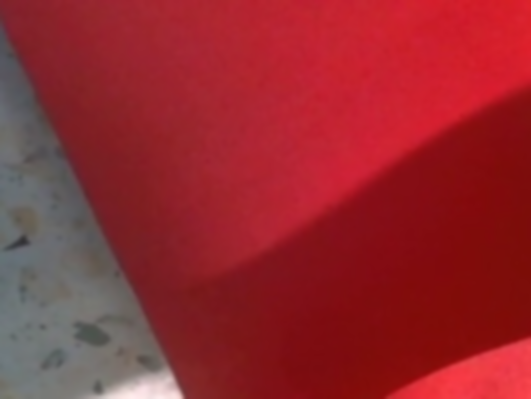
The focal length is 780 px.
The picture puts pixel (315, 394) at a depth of 11.2 cm.
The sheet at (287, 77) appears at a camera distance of 10.0 cm.
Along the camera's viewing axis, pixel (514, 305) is 11.8 cm out.
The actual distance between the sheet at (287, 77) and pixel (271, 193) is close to 1.5 cm.
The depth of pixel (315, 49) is 10.1 cm.
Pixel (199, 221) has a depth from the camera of 10.3 cm.
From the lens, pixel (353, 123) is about 10.4 cm away.
